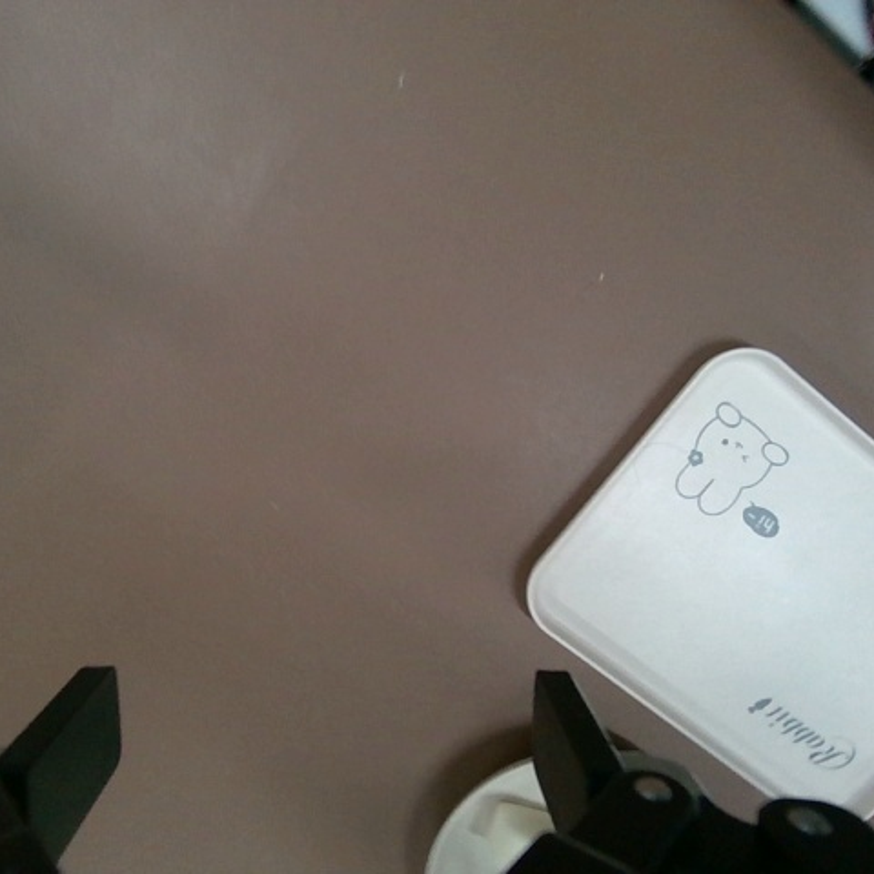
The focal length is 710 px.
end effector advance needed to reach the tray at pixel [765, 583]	29.8 cm
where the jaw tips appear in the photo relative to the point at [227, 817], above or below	above
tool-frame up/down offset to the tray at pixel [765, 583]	5.6 cm down
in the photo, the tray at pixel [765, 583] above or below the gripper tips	above
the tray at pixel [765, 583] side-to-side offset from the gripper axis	27.3 cm to the right
